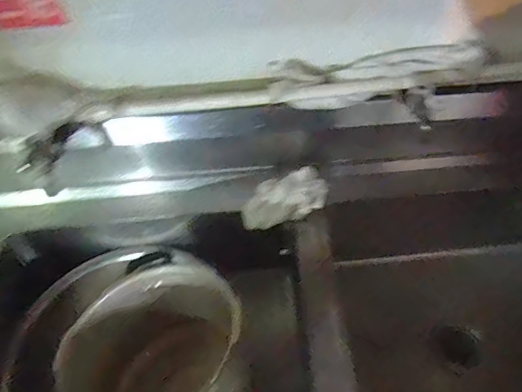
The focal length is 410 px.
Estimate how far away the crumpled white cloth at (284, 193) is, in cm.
69.8
